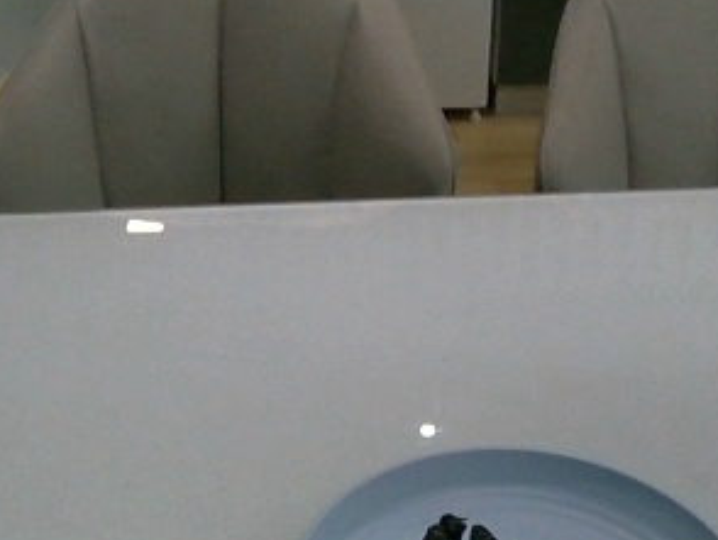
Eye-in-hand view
Operator: Would you say point 494,406 or point 123,1 is farther from the camera?
Robot: Point 123,1 is further away.
Operator: Would you say point 619,172 or point 172,536 is farther from the camera?
Robot: Point 619,172 is further away.
Operator: Would you say point 455,184 or point 211,531 is farther from the camera?
Robot: Point 455,184 is further away.
Operator: does point 435,113 exceed 400 millimetres in distance from the camera
Robot: yep
Operator: Distance of point 435,113 relative to point 123,1? Measure in mm.
Robot: Approximately 345 millimetres.
Operator: how far is point 619,172 from point 172,536 in real life
Measure in mm.
Robot: I get 652 millimetres.
